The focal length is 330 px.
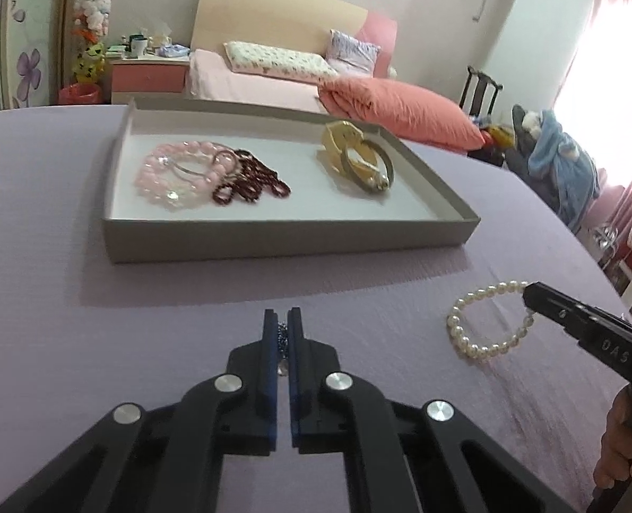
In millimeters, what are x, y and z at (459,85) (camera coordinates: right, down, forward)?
(1461, -1639, 2662)

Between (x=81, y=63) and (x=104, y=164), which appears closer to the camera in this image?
(x=104, y=164)

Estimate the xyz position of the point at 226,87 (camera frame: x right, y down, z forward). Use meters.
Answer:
(-0.395, -0.775, 1.306)

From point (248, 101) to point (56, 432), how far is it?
4.523 ft

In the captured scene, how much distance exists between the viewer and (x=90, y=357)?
0.424 ft

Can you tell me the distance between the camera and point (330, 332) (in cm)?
19.4

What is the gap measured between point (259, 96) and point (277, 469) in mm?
1468

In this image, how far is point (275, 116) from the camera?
0.356 m

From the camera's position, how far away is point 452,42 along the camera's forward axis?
2290 mm

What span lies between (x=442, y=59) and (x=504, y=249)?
9.330ft

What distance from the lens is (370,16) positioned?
6.176 ft

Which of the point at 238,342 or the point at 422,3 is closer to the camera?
the point at 238,342

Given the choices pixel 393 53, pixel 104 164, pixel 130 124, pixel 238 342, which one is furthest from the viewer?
pixel 393 53

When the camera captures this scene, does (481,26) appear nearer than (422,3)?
No

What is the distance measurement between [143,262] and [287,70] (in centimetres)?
176.2

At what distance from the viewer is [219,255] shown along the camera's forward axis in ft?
0.657

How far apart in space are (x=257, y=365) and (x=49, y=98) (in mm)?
2184

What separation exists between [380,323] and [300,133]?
258 millimetres

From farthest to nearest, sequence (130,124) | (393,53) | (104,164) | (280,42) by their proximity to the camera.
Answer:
(393,53), (280,42), (130,124), (104,164)

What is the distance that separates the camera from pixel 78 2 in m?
1.008

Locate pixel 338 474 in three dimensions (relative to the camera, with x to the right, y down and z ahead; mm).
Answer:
(14, 106, 133)

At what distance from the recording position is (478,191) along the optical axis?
0.473 metres

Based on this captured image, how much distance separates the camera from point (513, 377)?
21.3 centimetres
